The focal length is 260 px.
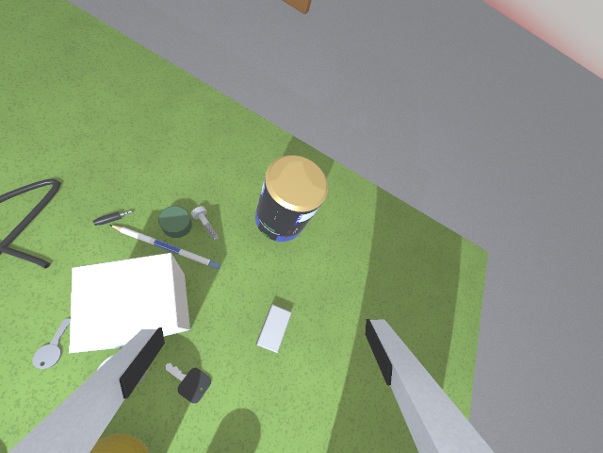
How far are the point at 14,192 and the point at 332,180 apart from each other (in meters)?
0.414

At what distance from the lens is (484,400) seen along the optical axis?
4.054 feet

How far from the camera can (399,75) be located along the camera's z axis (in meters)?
2.072

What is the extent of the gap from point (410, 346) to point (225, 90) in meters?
1.627

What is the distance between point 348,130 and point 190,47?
1085mm

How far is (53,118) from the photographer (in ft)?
1.168

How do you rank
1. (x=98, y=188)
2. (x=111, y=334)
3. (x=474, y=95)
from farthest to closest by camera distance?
(x=474, y=95) > (x=98, y=188) > (x=111, y=334)

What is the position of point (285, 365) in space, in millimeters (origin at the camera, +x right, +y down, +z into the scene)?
(-19, 170, 318)

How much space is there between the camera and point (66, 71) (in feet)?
1.273

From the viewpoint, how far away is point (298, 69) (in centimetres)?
177.0

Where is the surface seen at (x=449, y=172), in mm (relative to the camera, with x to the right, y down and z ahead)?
(1021, -373, 1790)

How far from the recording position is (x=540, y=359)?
141.0 centimetres

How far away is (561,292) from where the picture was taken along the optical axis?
64.68 inches

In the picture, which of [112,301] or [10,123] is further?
[10,123]

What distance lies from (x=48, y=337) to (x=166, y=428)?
15.4 centimetres

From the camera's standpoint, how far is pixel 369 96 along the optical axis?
1866mm

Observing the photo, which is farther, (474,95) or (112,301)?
(474,95)

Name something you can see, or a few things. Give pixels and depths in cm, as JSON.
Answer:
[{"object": "box", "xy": [126, 301], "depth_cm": 21.6}, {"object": "pen", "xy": [167, 246], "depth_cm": 32.6}, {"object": "bolt", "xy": [203, 220], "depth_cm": 34.5}, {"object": "key", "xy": [190, 382], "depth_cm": 28.4}, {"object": "block", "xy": [273, 328], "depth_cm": 31.6}, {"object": "cylinder", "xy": [175, 221], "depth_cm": 32.5}]
